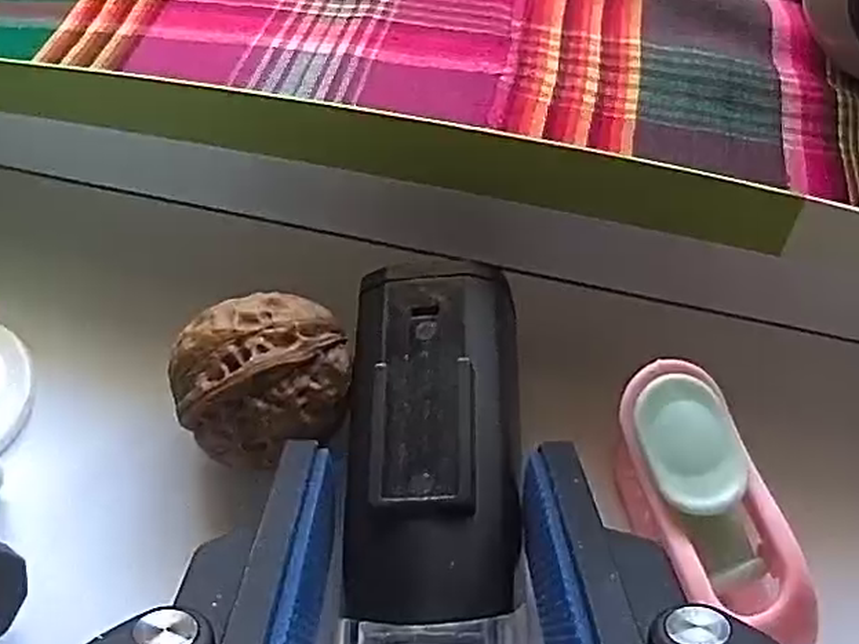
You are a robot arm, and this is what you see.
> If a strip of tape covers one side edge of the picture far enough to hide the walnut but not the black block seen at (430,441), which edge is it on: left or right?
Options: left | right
left
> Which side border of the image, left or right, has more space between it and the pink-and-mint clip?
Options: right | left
left
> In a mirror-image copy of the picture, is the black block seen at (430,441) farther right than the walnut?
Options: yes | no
no
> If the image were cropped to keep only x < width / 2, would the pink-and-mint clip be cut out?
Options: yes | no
yes
